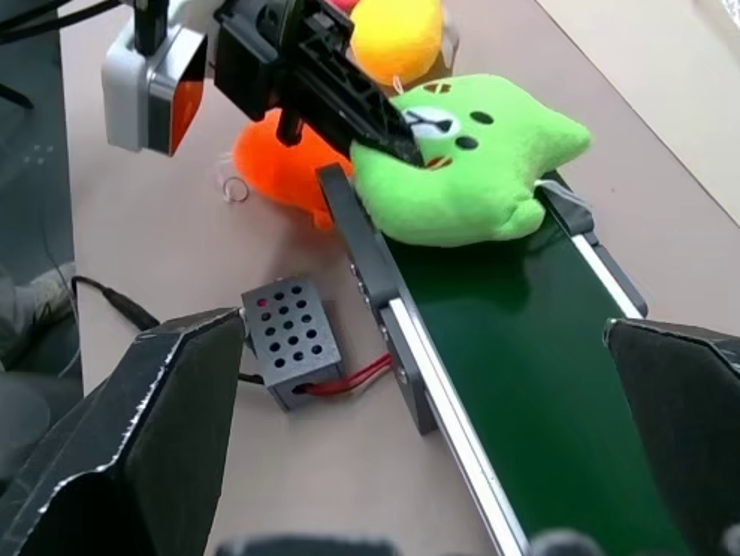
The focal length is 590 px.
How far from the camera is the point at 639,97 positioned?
0.411 meters

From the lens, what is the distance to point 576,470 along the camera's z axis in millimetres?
202

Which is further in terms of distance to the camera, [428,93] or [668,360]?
[428,93]

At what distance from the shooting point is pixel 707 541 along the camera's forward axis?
7.4 centimetres

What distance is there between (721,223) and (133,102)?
1.049 feet

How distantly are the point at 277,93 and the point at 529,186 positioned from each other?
0.122m

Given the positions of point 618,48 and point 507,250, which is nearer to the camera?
point 507,250

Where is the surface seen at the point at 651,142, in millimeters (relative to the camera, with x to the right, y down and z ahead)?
(185, -89, 388)

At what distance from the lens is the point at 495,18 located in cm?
48.5

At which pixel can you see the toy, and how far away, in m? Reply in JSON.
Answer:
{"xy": [468, 183], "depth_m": 0.248}

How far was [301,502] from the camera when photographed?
0.911 ft

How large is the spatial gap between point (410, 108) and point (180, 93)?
10.3 cm

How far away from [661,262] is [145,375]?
0.326m

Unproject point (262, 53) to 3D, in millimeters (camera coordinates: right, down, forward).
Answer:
(-46, -95, 255)

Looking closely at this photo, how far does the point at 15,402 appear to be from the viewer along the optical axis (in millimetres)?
416

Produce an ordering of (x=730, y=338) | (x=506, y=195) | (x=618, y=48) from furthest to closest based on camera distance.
(x=618, y=48)
(x=506, y=195)
(x=730, y=338)

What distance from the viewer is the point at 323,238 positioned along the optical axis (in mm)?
369

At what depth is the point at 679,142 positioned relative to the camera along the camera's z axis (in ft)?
1.256
